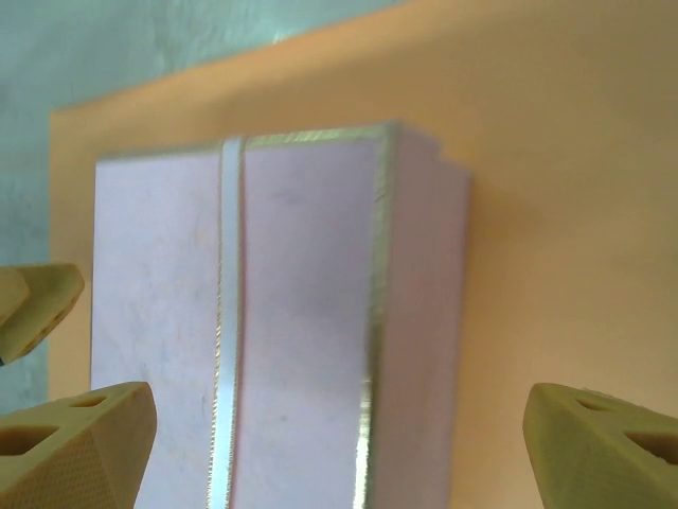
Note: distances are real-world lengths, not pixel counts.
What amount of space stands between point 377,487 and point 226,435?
0.178 feet

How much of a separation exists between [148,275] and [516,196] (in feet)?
0.459

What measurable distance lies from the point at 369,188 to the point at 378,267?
20 mm

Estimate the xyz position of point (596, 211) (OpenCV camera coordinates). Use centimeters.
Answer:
(8.4, -1.3, 13.4)

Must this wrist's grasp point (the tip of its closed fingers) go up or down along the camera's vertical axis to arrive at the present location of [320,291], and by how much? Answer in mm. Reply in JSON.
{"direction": "up", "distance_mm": 23}

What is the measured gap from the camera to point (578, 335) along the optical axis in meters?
0.138

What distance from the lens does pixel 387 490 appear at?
0.115m

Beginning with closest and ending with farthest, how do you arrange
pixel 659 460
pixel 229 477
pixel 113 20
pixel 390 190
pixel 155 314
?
1. pixel 659 460
2. pixel 390 190
3. pixel 229 477
4. pixel 155 314
5. pixel 113 20

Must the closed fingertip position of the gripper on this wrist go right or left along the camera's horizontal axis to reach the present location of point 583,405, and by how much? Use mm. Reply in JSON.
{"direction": "right", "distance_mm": 47}

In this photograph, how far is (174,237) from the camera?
15.0 centimetres

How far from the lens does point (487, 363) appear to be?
6.09 inches

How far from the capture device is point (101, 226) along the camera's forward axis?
0.179m

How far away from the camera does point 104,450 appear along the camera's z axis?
0.077 m

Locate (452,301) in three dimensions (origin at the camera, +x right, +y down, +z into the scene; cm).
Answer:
(4.2, 1.8, 15.1)

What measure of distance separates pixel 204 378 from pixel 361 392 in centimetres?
6.2

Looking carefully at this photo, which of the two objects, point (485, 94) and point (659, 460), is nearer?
point (659, 460)

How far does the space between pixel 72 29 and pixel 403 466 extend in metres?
0.412

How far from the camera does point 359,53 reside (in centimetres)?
18.5

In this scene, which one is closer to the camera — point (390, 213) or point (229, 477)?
point (390, 213)

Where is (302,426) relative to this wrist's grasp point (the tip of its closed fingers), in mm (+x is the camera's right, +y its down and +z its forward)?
(-10, 16, 24)

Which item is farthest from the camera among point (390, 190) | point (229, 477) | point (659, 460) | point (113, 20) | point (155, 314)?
point (113, 20)

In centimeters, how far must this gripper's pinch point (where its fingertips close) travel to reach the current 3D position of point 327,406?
2.1

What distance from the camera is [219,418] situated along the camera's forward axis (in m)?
0.138

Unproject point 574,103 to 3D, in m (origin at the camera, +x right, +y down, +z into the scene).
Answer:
(0.079, -0.049, 0.137)

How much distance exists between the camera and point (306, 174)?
0.116m

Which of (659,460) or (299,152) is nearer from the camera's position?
(659,460)

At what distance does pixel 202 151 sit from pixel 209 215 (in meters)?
0.022
